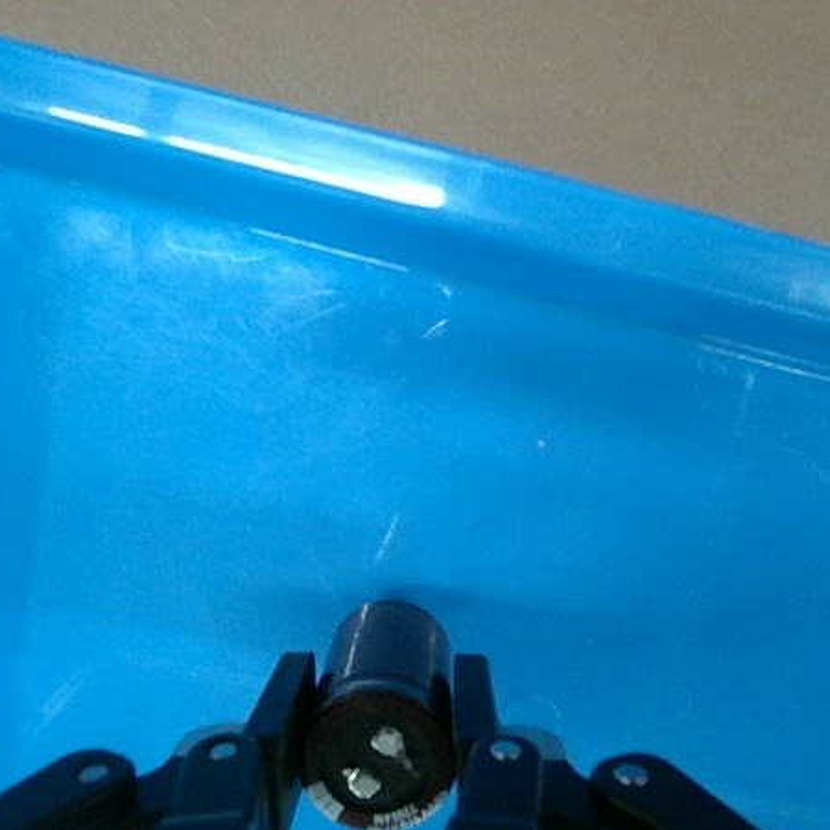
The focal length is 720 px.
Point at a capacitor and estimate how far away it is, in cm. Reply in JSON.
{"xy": [382, 699], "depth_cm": 13.5}
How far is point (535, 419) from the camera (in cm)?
17.4
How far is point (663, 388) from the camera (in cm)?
17.0
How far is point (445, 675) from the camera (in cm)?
15.7
